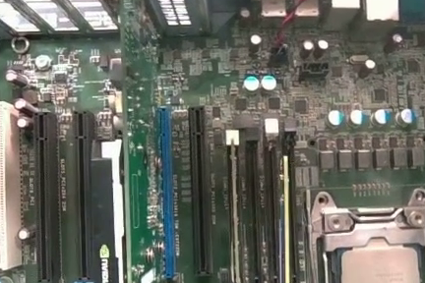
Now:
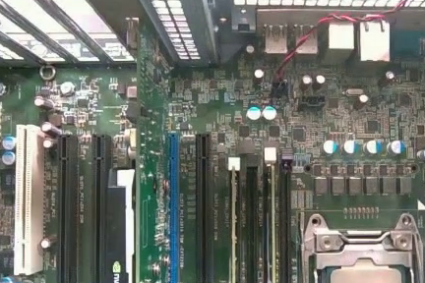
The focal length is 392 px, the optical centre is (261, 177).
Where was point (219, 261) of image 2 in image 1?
[219, 248]
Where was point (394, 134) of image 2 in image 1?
[402, 103]
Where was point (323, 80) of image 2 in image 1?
[325, 45]
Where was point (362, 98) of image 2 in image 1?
[368, 64]
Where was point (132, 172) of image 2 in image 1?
[119, 142]
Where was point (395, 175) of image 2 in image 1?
[407, 147]
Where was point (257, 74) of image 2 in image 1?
[254, 40]
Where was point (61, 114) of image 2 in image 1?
[37, 91]
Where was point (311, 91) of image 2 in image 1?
[312, 59]
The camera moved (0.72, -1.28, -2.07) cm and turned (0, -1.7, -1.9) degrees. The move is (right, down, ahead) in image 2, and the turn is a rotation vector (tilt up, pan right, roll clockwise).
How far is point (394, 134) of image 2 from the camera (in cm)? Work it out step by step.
In image 1: (402, 103)
Lens distortion: small
Without the rotation = (402, 103) rotated by (0, 1.7, 1.9) degrees = (418, 107)
Parallax in y = 107 - 134 = -27 px
Pixels from centre = 107 - 177 = -70 px
Depth = (focal length · move down - pixels from centre · move ahead) / parallax = (392 · (-1.28) - (-70) · (-2.07)) / (-27) = (-501.76 - 144.9) / (-27) = -646.66 / (-27) = 24.0 cm
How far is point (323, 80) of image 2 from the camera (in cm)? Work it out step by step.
In image 1: (325, 45)
Lens distortion: small
Without the rotation = (325, 45) rotated by (0, 1.7, 1.9) degrees = (341, 47)
Parallax in y = 47 - 80 = -33 px
Pixels from centre = 47 - 177 = -130 px
Depth = (focal length · move down - pixels from centre · move ahead) / parallax = (392 · (-1.28) - (-130) · (-2.07)) / (-33) = (-501.76 - 269.1) / (-33) = -770.86 / (-33) = 23.4 cm
